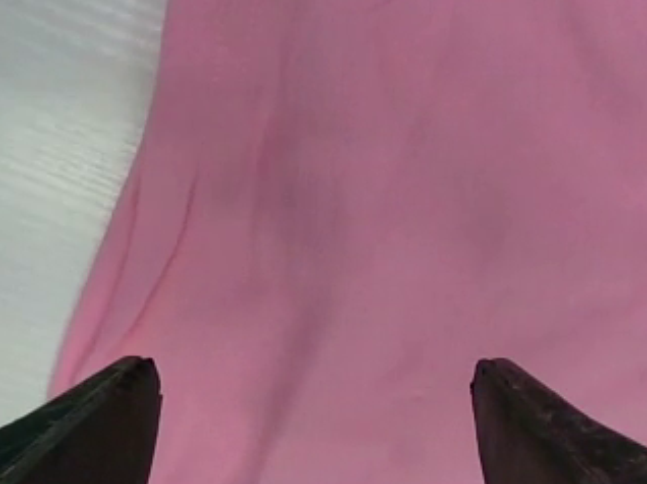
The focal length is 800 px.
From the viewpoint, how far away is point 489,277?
22.2cm

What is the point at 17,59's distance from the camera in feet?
0.66

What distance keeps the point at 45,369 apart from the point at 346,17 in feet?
0.43

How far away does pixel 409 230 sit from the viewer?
217 millimetres

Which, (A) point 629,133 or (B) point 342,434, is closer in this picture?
(A) point 629,133

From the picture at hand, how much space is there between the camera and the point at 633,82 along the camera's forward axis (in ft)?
0.66

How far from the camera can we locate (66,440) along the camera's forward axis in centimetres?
10.3

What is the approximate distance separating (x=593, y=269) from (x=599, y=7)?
7.0 cm

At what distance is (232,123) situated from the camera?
0.675ft

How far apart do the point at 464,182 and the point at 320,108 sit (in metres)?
0.04

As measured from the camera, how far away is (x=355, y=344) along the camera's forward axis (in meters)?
0.23

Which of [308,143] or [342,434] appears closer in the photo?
[308,143]

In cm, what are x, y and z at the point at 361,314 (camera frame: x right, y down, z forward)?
(1.1, 2.1, 22.6)

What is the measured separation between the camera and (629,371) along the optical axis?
0.23m

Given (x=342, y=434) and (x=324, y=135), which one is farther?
(x=342, y=434)

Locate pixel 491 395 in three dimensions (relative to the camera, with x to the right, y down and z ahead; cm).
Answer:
(3.0, 2.7, 14.0)

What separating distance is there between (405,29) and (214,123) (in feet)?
0.17

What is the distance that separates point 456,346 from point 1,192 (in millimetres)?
133

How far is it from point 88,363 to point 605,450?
0.568 ft

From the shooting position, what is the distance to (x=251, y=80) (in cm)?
20.2

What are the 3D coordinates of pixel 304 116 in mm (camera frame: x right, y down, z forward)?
(-5, -32, 205)
